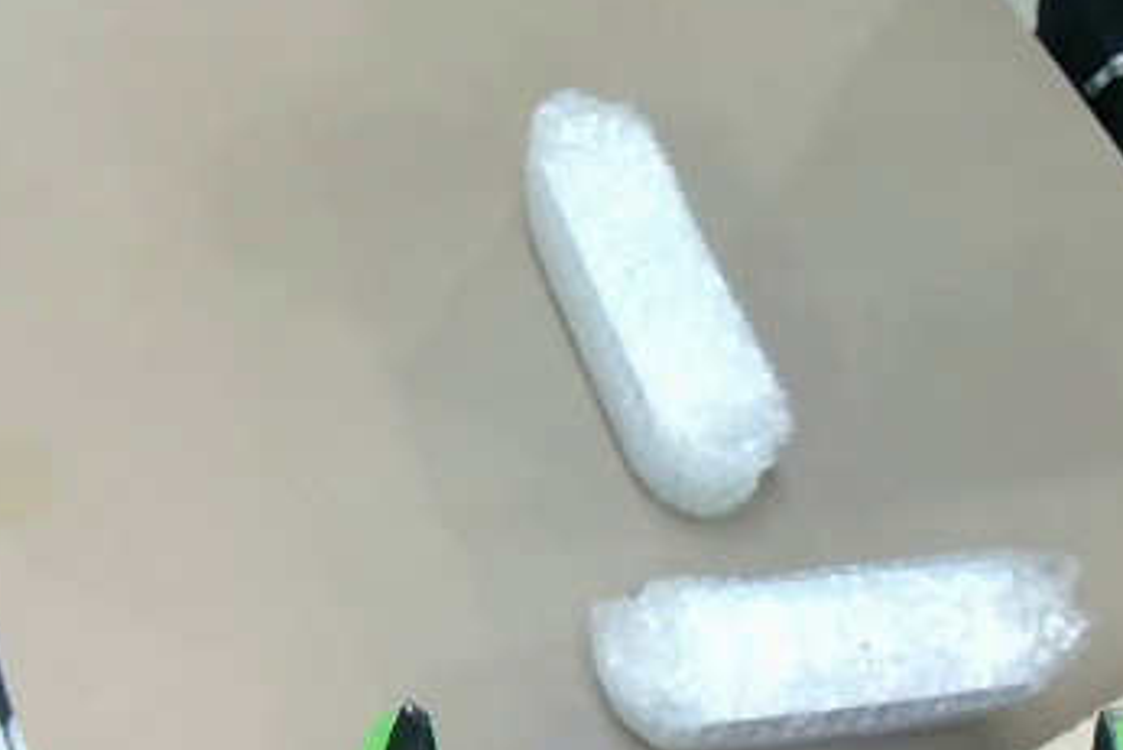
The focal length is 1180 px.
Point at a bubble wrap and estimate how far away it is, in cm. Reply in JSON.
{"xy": [689, 391], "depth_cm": 42.9}
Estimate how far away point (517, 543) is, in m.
0.476
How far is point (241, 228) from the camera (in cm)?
51.8
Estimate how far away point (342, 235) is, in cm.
52.3
